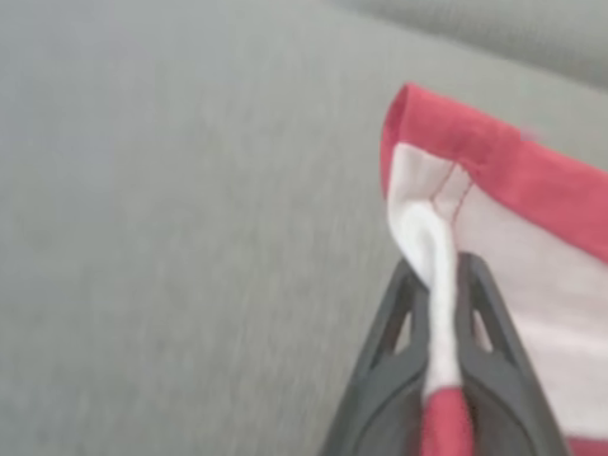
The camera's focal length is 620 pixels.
For this image, determine the depth of pixel (269,358). No need to be exact. Answer in a sentence. Answer: The distance from the camera to pixel (269,358) is 0.19 metres.
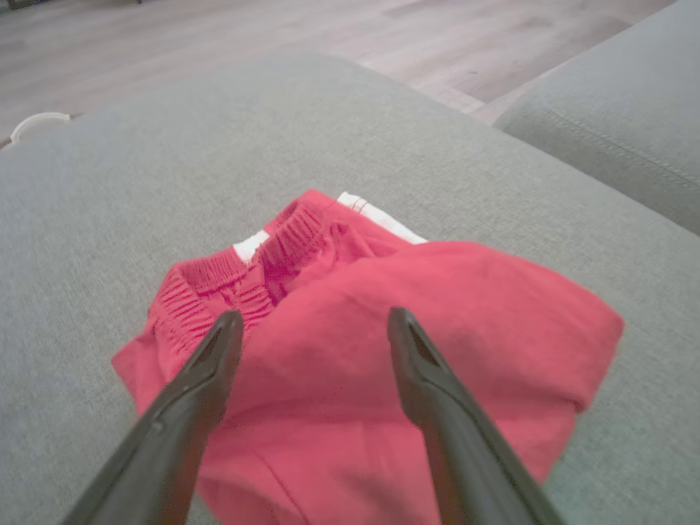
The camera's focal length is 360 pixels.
For this image, determine the depth of pixel (121,22). No need to be exact. Answer in a sentence. Answer: The distance from the camera to pixel (121,22) is 1.42 metres.
